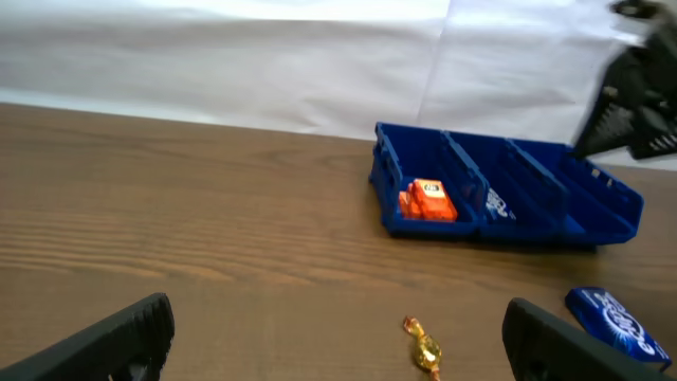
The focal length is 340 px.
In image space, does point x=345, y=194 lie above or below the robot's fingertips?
above
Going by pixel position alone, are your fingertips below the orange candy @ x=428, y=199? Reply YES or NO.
YES
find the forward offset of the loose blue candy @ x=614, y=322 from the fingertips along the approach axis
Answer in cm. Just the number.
16
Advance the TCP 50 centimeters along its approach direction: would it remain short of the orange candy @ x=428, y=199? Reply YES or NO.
NO
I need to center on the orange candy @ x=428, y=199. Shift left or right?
right
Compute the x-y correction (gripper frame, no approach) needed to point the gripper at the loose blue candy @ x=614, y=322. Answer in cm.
right: 24, down: 16
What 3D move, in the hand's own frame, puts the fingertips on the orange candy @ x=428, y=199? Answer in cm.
right: 9, down: 11, forward: 28
